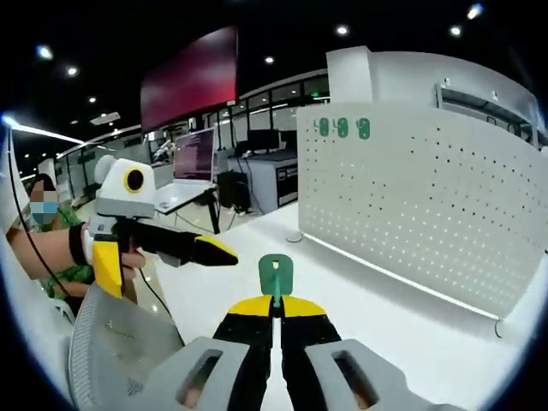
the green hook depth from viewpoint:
13 centimeters
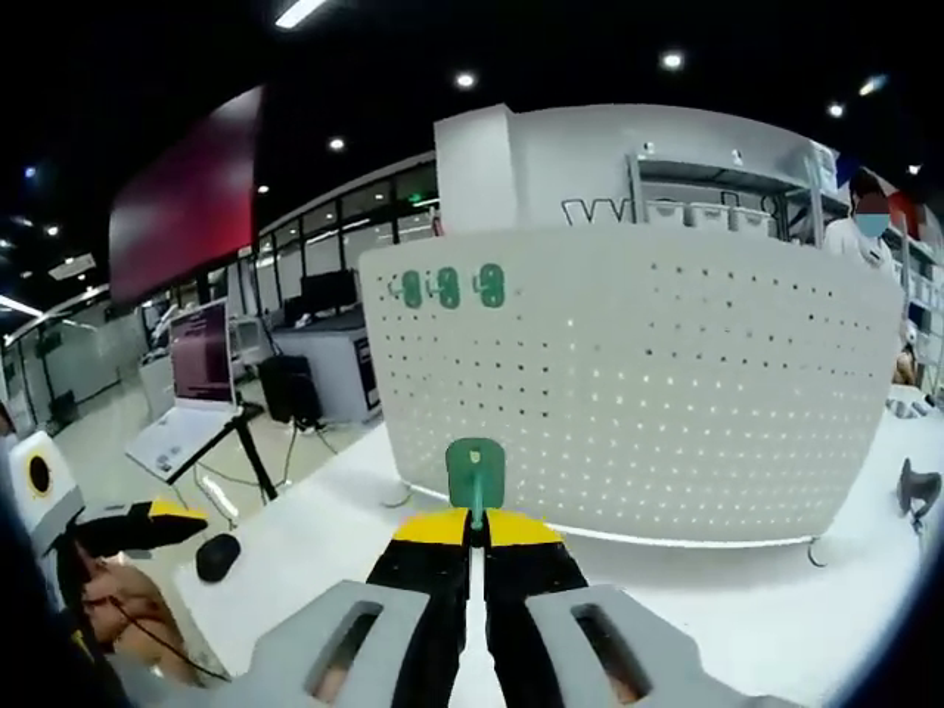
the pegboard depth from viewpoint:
28 centimeters
